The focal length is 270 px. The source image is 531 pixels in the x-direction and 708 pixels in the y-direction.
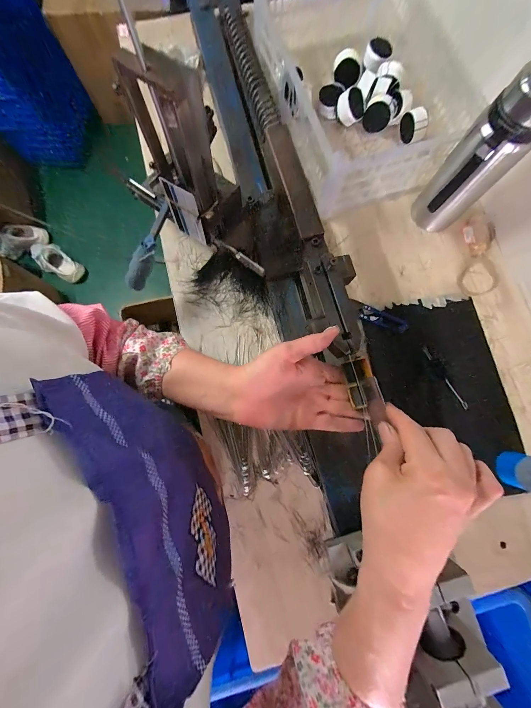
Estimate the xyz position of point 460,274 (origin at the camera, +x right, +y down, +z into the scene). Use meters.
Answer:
(0.347, -0.142, 0.479)

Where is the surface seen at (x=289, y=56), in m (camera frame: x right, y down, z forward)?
(0.048, -0.608, 0.551)

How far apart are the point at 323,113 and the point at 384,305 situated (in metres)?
0.418

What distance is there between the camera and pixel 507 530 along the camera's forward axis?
41.0 cm

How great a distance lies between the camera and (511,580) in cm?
38.6

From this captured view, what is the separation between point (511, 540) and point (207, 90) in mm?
941

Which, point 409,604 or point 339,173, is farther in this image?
point 339,173

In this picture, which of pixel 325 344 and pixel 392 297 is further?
pixel 392 297

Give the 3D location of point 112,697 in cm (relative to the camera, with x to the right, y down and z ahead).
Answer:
(-8.0, 17.9, 14.0)

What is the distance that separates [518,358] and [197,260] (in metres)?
0.574

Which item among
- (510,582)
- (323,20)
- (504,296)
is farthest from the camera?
(323,20)

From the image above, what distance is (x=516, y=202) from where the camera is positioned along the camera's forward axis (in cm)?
46.6

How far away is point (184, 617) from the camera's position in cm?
19.1

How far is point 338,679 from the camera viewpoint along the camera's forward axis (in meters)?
0.190

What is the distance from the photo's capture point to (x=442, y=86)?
49.0cm

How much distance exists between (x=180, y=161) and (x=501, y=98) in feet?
1.293

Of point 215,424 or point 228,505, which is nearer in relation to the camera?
point 228,505

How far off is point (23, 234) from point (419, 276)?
155.2 centimetres

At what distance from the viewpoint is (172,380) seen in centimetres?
29.5

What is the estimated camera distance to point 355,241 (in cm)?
49.2

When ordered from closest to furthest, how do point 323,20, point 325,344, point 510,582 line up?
point 325,344
point 510,582
point 323,20

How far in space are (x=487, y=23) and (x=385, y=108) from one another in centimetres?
16.2

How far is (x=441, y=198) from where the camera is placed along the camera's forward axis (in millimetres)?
409
